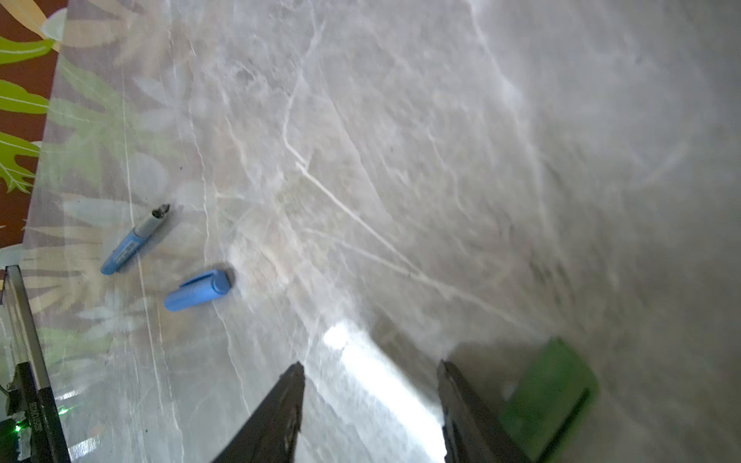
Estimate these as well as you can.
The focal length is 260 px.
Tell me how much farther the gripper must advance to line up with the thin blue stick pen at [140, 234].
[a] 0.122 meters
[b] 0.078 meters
a
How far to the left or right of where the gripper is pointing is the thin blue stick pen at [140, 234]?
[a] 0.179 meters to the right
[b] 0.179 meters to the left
b
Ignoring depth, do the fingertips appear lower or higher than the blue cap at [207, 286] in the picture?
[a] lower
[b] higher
a
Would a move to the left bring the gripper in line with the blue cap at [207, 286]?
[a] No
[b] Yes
b
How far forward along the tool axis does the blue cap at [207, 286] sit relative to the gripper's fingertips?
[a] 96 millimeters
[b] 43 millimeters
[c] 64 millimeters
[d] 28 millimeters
c
